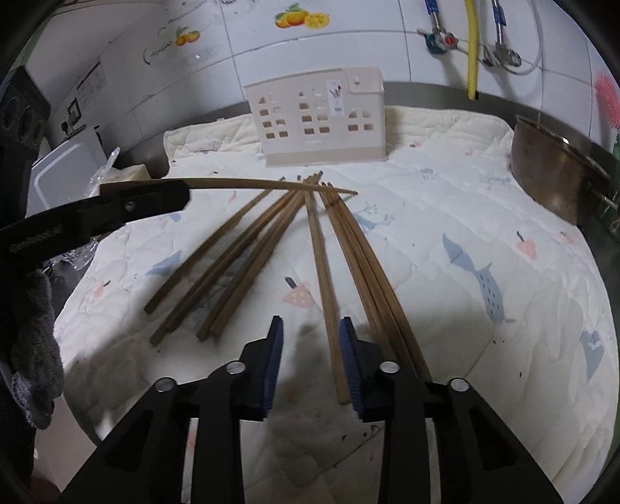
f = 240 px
Work out how far point 244,462 is from the camera's viewpoint.
=> 3.6 inches.
Work out how far point 508,259 is from the camera's viewpoint.
=> 6.0 inches.
Work out how far point 334,402 is from the camera's viewpoint.
=> 4.4 inches.
Work out how far point 396,352 is from the camera's viewpoint.
=> 4.9 inches.
